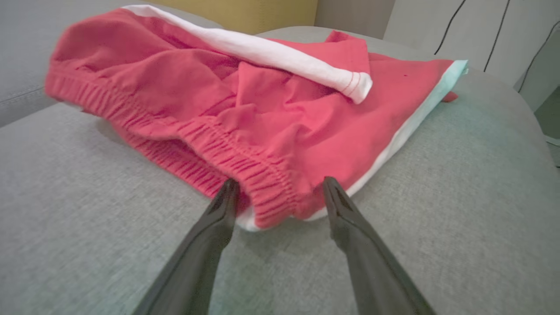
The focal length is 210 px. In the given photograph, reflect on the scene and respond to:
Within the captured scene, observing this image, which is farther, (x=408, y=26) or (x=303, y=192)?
(x=408, y=26)

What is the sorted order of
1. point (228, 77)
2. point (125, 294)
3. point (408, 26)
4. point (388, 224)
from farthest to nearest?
1. point (408, 26)
2. point (228, 77)
3. point (388, 224)
4. point (125, 294)

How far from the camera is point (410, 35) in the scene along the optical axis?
2.699 ft

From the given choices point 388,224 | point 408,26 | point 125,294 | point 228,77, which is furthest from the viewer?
point 408,26

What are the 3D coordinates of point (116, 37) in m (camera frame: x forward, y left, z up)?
(0.135, 0.108, 0.085)

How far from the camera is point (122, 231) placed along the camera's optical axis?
10.0 centimetres

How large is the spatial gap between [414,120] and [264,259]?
0.502ft

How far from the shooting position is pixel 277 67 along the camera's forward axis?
0.163m

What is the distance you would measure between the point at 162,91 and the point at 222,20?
0.604m

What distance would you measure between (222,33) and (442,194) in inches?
7.70

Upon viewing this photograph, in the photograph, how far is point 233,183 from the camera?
0.098 metres

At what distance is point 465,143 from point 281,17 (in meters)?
0.584

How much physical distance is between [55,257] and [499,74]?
3.827 feet

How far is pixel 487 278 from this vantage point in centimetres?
10.7

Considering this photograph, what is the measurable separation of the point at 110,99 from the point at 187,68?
0.155 ft

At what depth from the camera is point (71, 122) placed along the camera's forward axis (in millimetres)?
162

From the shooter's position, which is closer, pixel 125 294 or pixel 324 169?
pixel 125 294

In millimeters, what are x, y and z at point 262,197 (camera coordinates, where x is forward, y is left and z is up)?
(90, 7, -13)

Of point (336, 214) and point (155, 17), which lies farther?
point (155, 17)

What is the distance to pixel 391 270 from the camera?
0.062m

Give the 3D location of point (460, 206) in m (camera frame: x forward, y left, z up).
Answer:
(0.135, -0.117, -0.026)

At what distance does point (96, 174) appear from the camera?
12.3cm

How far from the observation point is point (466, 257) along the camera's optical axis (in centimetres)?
11.3
